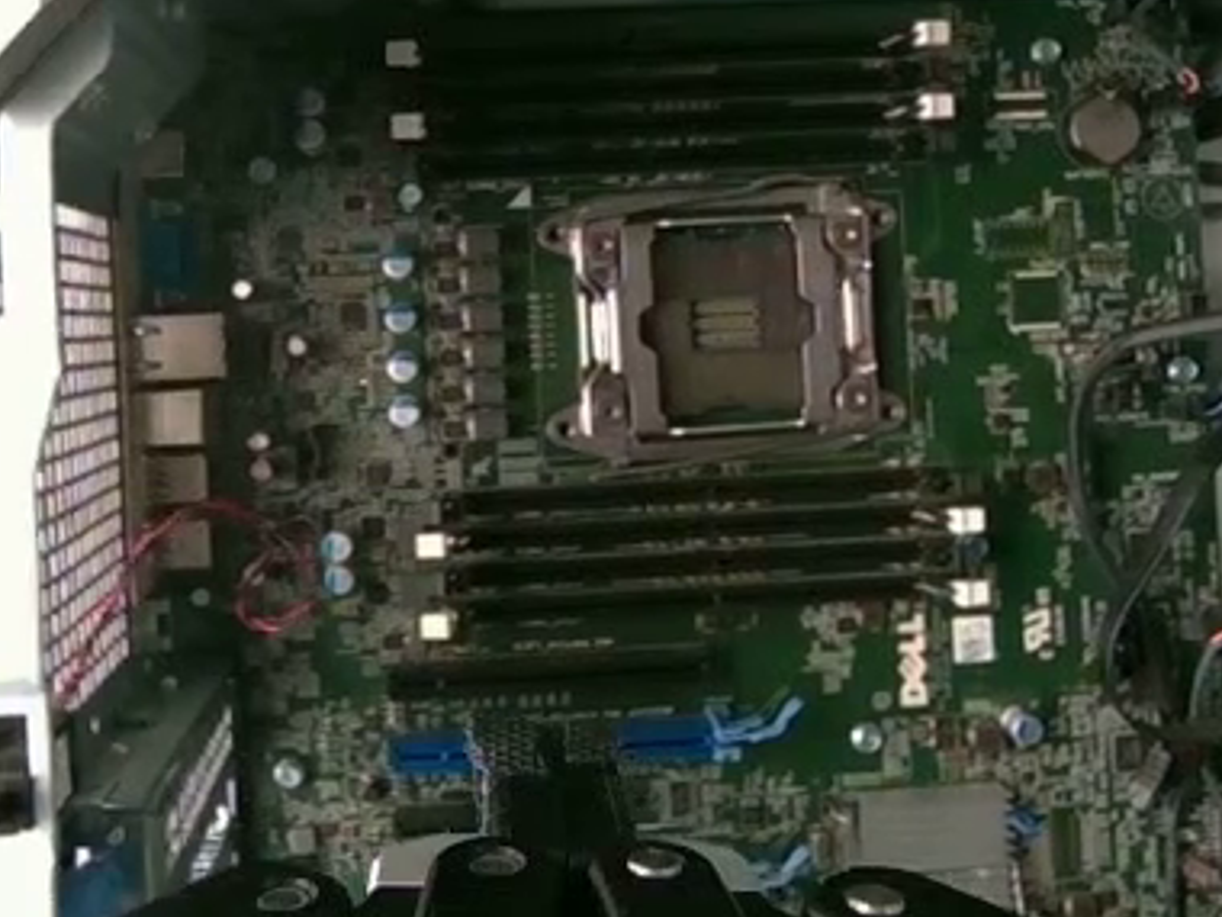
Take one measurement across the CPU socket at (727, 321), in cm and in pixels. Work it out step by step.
Actual size ≈ 8.3 cm
Endpoints: (579, 332), (868, 311)
Apparent size = sqrt((868 - 579)^2 + (332 - 311)^2) = 290 px
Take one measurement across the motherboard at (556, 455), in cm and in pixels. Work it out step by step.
Actual size ≈ 26.1 cm
Endpoints: (136, 440), (1058, 475)
Apparent size = sqrt((1058 - 136)^2 + (475 - 440)^2) = 923 px
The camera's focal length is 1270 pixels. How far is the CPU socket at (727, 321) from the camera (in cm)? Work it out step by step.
Depth = focal length * actual size / apparent size = 1270 * 8.3 / 290 = 36.3 cm
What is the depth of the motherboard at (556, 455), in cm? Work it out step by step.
Depth = focal length * actual size / apparent size = 1270 * 26.1 / 923 = 35.9 cm
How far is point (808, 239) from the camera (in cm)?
36.1
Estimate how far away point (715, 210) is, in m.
0.363
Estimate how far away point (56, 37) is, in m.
0.227
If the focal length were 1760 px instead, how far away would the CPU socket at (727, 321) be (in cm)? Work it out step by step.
Depth = focal length * actual size / apparent size = 1760 * 8.3 / 290 = 50.4 cm
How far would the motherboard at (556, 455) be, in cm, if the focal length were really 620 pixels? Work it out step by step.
Depth = focal length * actual size / apparent size = 620 * 26.1 / 923 = 17.5 cm
